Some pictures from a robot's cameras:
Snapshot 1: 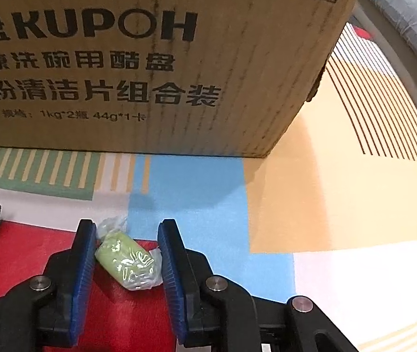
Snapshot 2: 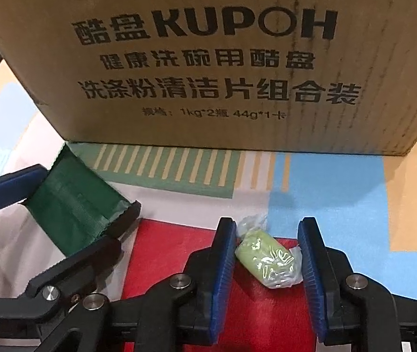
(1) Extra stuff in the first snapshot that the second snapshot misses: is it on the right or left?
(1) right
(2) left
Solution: 1
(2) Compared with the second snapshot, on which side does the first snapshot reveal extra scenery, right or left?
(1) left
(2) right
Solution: 2
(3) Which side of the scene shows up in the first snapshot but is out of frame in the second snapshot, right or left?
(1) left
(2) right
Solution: 2
